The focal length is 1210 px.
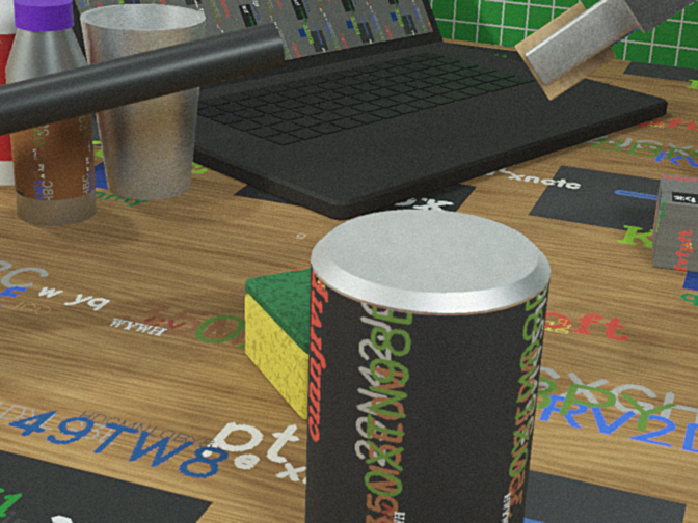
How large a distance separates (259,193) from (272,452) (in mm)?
285

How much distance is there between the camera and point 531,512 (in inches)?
17.04

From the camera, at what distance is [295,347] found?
0.481 meters

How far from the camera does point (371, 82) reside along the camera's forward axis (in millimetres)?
917

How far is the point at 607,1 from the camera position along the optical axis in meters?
0.477

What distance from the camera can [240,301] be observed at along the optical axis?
1.924 ft

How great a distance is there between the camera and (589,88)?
928 millimetres

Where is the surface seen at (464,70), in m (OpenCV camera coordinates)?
(0.093, -0.153, 0.962)

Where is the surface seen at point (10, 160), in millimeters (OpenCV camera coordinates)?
(-199, -60, 717)

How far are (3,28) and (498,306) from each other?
1.448 feet

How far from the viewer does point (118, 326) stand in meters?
0.558

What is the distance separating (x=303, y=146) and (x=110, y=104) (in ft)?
0.740

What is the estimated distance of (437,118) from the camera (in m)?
0.839

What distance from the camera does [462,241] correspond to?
377 mm

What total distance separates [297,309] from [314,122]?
0.340 metres

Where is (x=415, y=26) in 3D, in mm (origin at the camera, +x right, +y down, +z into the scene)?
(58, -203, 1039)

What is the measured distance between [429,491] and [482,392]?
36 mm
